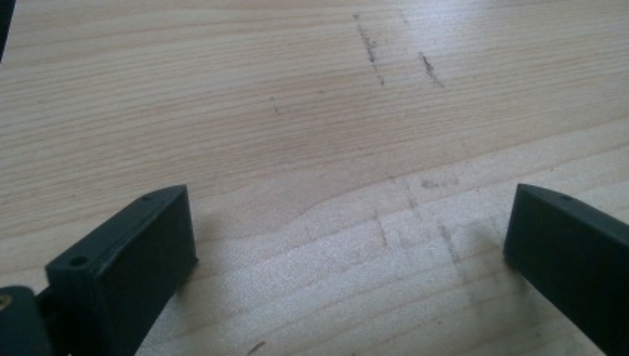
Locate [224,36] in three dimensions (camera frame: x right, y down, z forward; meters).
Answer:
(-0.040, -0.062, 0.140)

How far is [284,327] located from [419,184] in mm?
61

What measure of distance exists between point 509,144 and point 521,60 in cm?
4.4

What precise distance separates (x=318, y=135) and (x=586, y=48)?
121 mm

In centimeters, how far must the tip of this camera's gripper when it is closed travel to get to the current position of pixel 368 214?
1.4

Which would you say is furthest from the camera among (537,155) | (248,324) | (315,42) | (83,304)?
(315,42)

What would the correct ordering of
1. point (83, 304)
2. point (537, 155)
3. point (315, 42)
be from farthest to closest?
point (315, 42) > point (537, 155) > point (83, 304)

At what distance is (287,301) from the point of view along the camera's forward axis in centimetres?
9.2

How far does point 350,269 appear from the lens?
0.313ft

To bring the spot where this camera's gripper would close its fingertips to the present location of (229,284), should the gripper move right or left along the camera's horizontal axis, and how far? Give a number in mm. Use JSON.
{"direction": "left", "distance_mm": 35}

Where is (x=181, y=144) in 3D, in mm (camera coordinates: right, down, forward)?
(-48, -12, 115)

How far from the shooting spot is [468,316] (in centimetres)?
8.9

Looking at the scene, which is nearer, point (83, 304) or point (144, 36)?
point (83, 304)

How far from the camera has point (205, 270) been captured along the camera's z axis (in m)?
0.096

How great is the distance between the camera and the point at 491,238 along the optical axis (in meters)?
0.099

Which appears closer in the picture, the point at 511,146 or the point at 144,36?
the point at 511,146

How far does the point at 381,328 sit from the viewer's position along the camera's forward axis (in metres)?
0.088

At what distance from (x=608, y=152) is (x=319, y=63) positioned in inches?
4.34

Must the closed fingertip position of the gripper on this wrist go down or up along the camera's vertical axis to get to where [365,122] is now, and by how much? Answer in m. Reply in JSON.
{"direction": "up", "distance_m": 0.028}

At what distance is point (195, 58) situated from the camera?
13.4 centimetres

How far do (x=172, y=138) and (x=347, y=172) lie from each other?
0.211 feet

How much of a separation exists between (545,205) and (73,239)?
132 mm

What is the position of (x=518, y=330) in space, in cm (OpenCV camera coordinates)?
(5.6, 4.2, 8.8)

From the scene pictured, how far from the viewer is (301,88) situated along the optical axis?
126 millimetres

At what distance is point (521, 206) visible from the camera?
79 mm

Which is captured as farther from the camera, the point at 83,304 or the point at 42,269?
the point at 42,269

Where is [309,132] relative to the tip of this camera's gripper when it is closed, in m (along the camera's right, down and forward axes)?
(-0.012, -0.024, 0.003)
